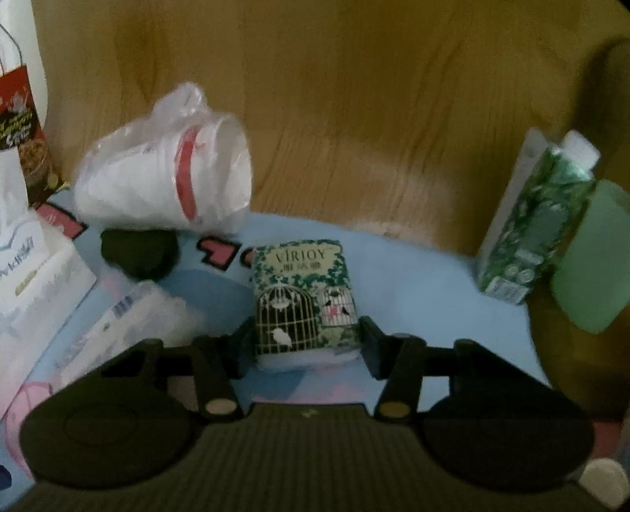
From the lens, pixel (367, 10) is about 5.8 inches away.
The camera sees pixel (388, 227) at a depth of 9.9 inches.
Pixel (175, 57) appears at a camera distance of 8.5 inches.
